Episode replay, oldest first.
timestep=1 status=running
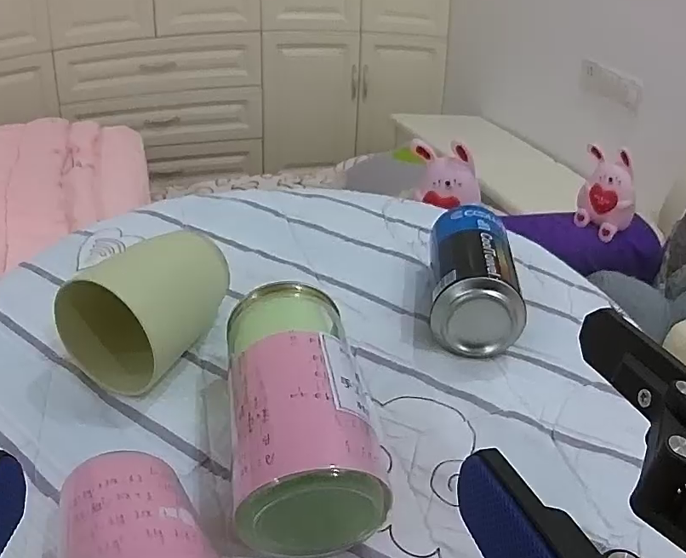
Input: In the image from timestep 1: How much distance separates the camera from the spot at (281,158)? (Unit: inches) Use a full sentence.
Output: Seen from the camera, the spot at (281,158) lies at a depth of 83.4 inches.
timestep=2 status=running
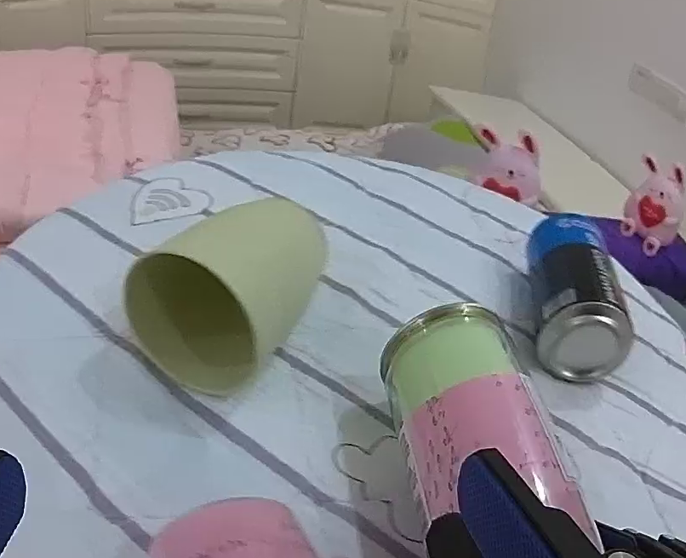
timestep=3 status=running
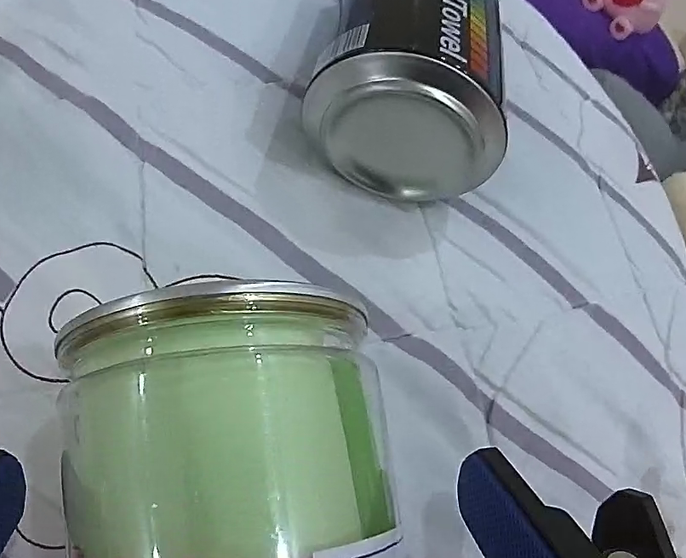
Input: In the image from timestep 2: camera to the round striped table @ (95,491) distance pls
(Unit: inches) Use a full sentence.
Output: The estimated depth of the round striped table @ (95,491) from the camera is 7.5 inches.
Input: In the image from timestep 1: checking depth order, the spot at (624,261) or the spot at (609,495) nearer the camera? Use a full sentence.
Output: Of the spot at (624,261) and the spot at (609,495), the camera is closer to the spot at (609,495).
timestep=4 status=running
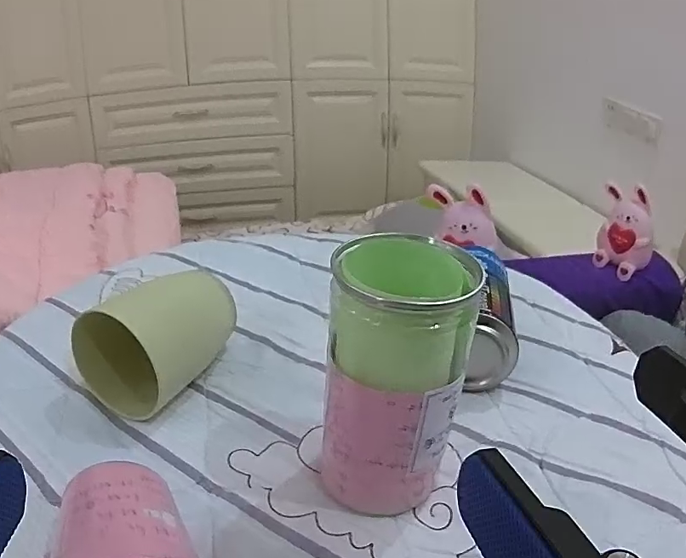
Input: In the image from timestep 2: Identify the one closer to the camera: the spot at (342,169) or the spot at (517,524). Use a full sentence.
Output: For the spot at (342,169) versus the spot at (517,524), closer to the camera is the spot at (517,524).
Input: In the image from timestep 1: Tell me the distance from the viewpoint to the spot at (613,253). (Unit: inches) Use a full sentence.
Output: The range from the camera to the spot at (613,253) is 33.4 inches.
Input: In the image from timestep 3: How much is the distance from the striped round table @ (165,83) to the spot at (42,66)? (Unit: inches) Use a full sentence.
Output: From the striped round table @ (165,83) to the spot at (42,66) it is 2.0 inches.
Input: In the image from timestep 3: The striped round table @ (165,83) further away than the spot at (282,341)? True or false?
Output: True.
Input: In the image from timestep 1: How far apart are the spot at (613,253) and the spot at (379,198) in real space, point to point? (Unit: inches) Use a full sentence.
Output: Taking depth into account, the spot at (613,253) and the spot at (379,198) are 21.2 inches apart.
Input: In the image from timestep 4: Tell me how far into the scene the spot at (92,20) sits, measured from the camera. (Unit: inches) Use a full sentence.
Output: Looking through the camera, the spot at (92,20) is about 64.4 inches away.
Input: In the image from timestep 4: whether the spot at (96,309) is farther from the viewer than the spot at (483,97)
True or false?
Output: False.
